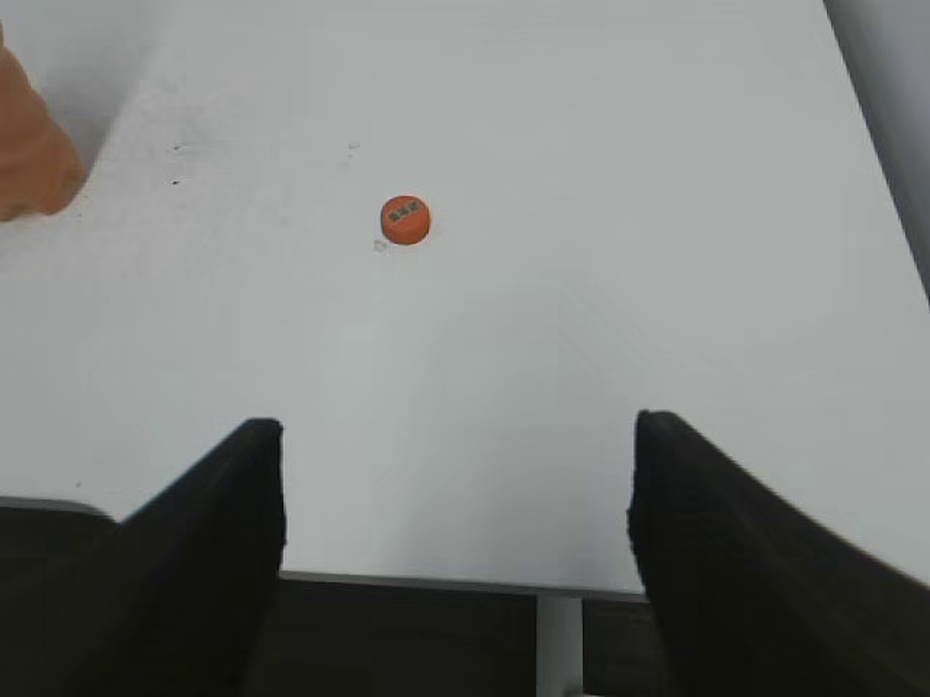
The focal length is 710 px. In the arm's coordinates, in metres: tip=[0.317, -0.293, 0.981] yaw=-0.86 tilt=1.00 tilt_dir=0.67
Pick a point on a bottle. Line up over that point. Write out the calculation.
Bottle: pixel (39, 163)
Going straight down, the gripper lands at: (418, 657)
Offset right in the image ≈ -0.213 m
Offset up in the image ≈ 0.246 m
Image right, in the arm's axes = (cos(yaw), sin(yaw)) = (cos(-0.86), sin(-0.86)) = (0.652, -0.758)
Image up, in the arm's axes = (-sin(yaw), cos(yaw)) = (0.758, 0.652)
Move = offset right · image right + offset up · image up = -0.213 · (0.652, -0.758) + 0.246 · (0.758, 0.652) = (0.048, 0.322) m
New position = tip + move = (0.317, -0.293) + (0.048, 0.322) = (0.365, 0.029) m
Distance to move = √(0.048² + 0.322²) = 0.326 m
Lined up before the move (within 0.02 m)? 0.326 ≥ 0.02, so no
